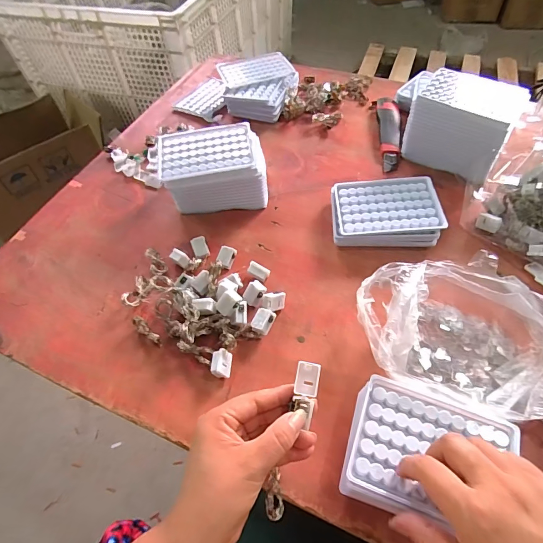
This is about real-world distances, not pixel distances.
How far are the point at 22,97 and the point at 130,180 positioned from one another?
1.399m

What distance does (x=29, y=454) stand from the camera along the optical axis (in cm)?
79.9

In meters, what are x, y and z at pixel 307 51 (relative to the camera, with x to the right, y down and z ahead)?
(0.173, -1.064, 1.754)

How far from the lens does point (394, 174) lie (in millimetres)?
552

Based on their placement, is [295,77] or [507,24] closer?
[295,77]

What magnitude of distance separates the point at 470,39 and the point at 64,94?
1.819 metres

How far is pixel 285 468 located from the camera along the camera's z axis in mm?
335

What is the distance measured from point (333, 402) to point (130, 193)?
1.377ft

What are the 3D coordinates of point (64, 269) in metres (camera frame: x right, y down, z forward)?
(-0.274, -0.002, 0.479)

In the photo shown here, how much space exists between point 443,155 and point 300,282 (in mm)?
288

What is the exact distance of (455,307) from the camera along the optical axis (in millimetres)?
420

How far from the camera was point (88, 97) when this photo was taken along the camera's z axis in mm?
1224

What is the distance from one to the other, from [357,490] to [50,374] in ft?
1.106

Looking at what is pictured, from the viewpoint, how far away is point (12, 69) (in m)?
1.430

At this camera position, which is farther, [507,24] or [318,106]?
[507,24]

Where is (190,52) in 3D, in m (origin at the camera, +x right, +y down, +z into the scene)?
(-0.228, -0.616, 1.019)

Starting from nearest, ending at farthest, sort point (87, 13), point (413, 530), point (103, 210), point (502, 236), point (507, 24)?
point (413, 530)
point (502, 236)
point (103, 210)
point (87, 13)
point (507, 24)

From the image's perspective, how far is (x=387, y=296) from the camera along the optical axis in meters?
0.395

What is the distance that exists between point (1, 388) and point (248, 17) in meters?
1.409

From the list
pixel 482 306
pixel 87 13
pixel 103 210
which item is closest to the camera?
pixel 482 306

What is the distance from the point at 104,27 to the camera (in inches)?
39.83

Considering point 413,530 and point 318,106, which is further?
point 318,106

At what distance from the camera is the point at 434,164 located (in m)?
0.544
